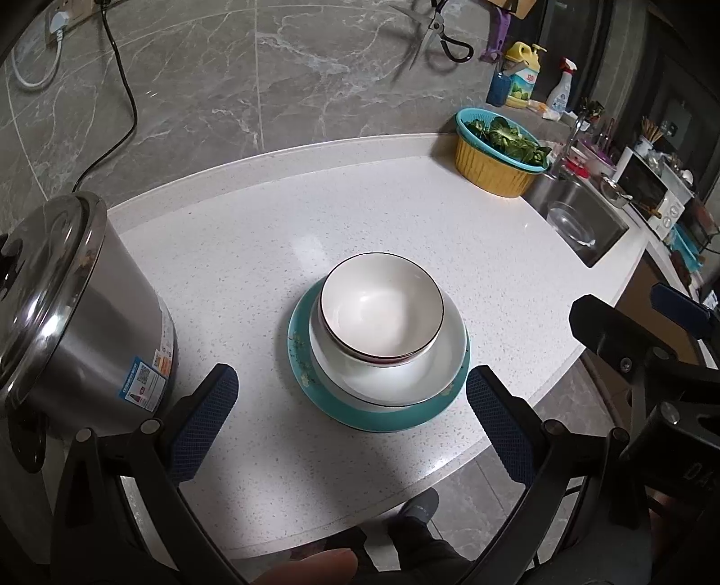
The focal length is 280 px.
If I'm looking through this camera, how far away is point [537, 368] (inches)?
13.4

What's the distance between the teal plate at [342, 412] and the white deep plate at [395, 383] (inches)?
2.4

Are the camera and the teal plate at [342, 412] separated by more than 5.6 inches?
Yep

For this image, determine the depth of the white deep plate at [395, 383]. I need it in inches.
10.8

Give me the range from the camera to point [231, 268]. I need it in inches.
15.3

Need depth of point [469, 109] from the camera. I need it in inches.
23.6

